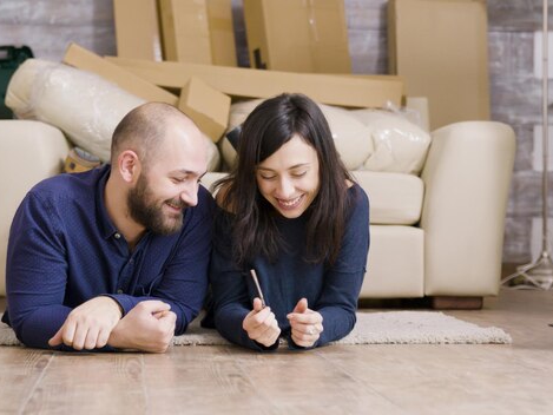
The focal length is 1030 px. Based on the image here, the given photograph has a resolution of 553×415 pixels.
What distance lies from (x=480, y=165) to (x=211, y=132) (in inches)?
34.8

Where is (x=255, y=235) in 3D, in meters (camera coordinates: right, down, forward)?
(-0.05, 0.06, 2.19)

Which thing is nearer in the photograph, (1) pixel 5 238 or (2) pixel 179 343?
(2) pixel 179 343

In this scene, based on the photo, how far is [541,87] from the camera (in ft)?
15.1

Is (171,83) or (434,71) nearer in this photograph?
(171,83)

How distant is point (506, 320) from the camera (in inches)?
114

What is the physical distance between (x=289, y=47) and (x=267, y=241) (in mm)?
2080

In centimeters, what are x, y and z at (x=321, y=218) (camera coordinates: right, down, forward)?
(10, 2, 219)

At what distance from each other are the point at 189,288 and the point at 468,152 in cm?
129

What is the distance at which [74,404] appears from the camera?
4.98 ft

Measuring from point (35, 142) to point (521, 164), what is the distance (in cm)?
238

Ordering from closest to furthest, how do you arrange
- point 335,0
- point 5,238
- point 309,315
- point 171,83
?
point 309,315
point 5,238
point 171,83
point 335,0

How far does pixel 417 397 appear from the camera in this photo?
5.26 ft

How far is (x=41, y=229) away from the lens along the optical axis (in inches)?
83.0

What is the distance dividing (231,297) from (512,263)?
2.50 meters

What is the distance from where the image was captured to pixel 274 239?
87.2 inches

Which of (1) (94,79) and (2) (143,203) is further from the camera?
(1) (94,79)

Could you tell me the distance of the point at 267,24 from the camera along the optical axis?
4.11 metres

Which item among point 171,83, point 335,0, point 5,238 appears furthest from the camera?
point 335,0

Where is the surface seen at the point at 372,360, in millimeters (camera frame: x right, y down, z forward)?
(187, 300, 2025)

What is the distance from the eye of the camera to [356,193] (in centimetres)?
227

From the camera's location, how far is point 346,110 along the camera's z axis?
3.65 meters

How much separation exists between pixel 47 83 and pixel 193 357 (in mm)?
1420
